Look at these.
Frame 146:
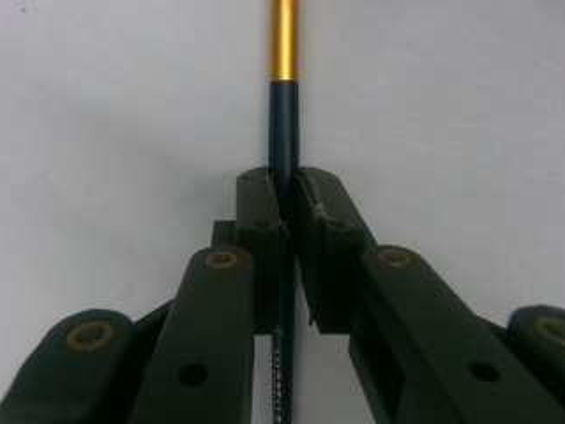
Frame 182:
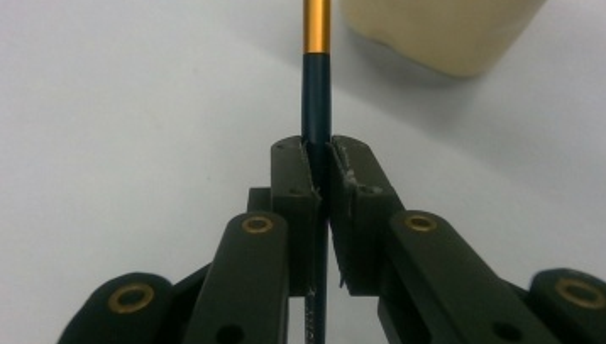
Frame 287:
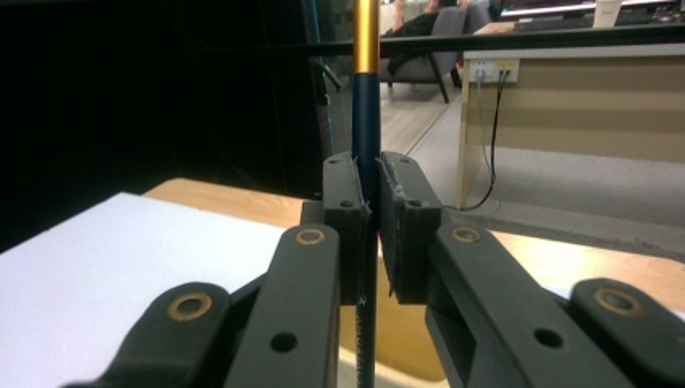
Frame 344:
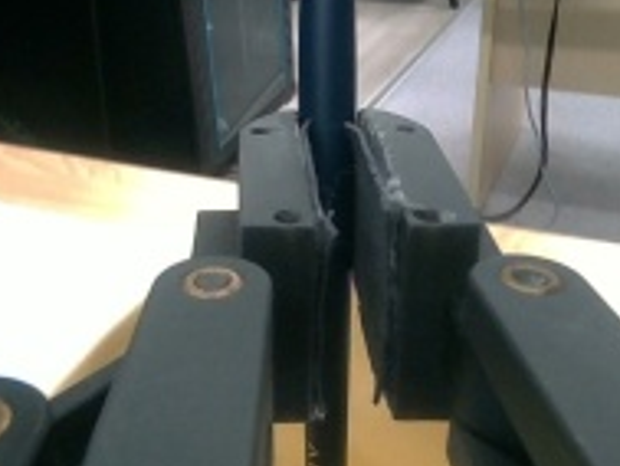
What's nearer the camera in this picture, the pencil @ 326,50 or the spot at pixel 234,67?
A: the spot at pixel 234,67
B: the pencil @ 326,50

B

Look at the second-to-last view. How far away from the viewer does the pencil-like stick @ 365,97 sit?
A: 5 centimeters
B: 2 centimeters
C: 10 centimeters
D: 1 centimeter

C

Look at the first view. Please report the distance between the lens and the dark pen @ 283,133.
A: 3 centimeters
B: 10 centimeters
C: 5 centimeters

B

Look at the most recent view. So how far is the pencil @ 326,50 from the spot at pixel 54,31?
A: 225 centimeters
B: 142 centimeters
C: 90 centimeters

B

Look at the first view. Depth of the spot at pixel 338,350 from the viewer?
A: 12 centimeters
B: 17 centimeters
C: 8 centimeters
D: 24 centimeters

A

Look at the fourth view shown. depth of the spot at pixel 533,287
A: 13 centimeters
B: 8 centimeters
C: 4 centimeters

B

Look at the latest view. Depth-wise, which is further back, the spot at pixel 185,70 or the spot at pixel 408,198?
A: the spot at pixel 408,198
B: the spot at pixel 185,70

B

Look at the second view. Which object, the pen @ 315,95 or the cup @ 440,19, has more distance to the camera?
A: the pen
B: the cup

B

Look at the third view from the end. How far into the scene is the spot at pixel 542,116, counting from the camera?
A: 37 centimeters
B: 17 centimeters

B

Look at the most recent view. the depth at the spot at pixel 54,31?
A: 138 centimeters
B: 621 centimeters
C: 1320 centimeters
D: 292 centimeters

A

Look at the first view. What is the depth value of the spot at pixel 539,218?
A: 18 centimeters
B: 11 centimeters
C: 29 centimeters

B

